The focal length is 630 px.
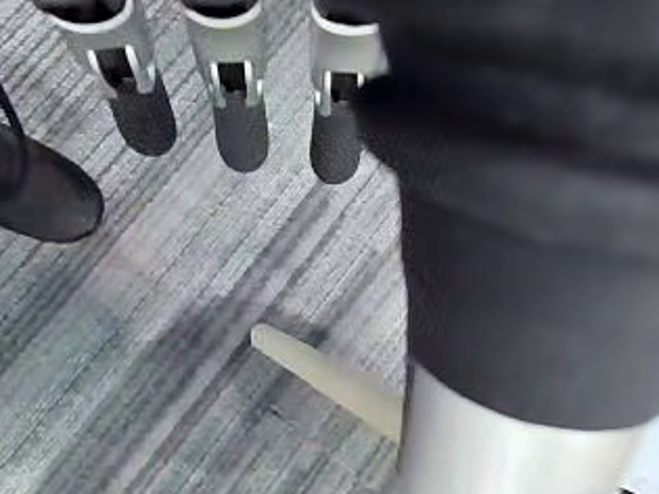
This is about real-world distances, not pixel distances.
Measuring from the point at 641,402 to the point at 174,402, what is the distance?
1.765 feet

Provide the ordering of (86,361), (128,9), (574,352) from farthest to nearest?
1. (86,361)
2. (128,9)
3. (574,352)

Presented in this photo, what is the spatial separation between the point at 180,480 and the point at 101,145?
11.69 inches

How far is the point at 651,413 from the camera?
57mm

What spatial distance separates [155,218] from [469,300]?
0.53 meters

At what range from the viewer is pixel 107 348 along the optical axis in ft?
1.76

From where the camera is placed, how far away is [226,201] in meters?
0.57

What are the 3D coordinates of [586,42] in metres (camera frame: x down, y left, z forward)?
(-0.015, -0.019, 0.048)

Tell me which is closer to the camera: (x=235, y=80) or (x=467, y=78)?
(x=467, y=78)

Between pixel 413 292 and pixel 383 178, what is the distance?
1.830 ft

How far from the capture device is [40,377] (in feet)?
1.71

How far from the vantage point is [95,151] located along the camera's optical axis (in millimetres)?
537

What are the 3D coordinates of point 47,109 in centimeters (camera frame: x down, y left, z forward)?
(-10.8, 22.8, 52.7)

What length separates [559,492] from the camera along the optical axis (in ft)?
0.19

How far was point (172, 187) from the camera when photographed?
21.81 inches

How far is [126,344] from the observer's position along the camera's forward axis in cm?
54.1

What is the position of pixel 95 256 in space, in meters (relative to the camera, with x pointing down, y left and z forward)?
(0.009, 0.198, 0.536)

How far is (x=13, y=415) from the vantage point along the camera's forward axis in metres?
0.52

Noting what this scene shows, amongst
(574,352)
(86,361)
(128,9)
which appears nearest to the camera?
(574,352)

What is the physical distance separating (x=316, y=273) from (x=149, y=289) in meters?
0.15

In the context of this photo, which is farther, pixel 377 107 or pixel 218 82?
pixel 218 82

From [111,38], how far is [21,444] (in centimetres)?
49.1
